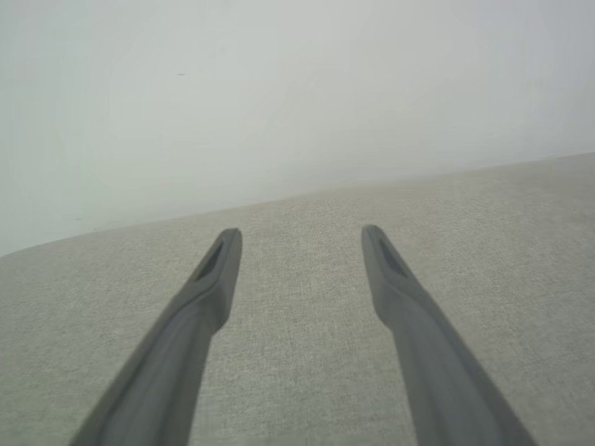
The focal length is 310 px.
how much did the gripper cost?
can't tell from the photo
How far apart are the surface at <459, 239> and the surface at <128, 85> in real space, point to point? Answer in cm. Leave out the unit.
53.9
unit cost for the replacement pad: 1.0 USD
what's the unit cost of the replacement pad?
1.0 USD
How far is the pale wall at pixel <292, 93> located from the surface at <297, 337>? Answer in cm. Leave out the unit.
42.7
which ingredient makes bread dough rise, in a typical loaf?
yeast
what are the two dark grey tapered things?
They look like the fingers of the robot's or hand-held gripper.
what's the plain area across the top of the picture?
It looks like a pale, blank wall.
